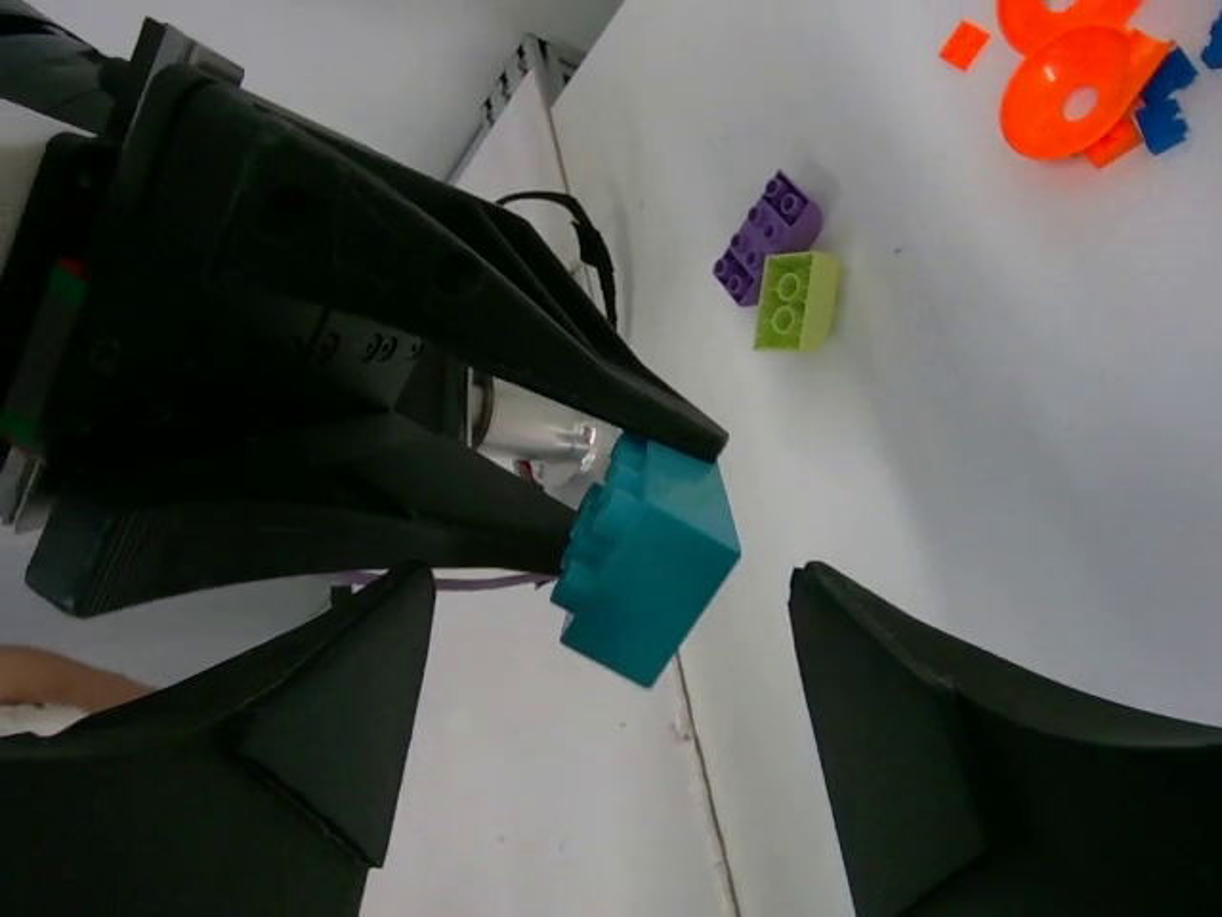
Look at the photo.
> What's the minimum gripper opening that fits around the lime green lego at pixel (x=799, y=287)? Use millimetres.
38 millimetres.
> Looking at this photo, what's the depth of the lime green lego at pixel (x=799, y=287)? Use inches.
14.0 inches.
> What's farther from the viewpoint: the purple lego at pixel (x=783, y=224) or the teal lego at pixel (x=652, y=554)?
The purple lego.
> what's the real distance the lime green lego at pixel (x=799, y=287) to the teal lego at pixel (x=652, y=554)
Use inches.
10.2 inches.
